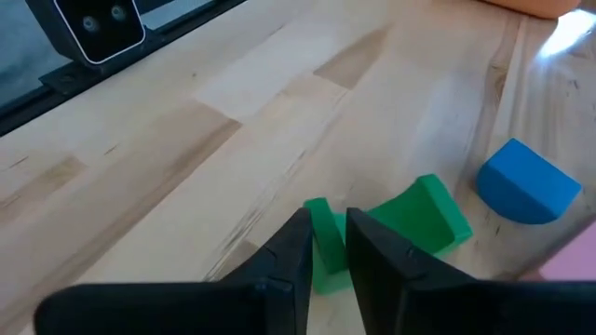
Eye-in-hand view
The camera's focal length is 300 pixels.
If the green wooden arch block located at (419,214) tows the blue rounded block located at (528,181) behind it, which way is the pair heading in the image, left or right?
left

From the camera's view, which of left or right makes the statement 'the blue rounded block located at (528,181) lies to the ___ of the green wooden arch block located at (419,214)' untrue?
left

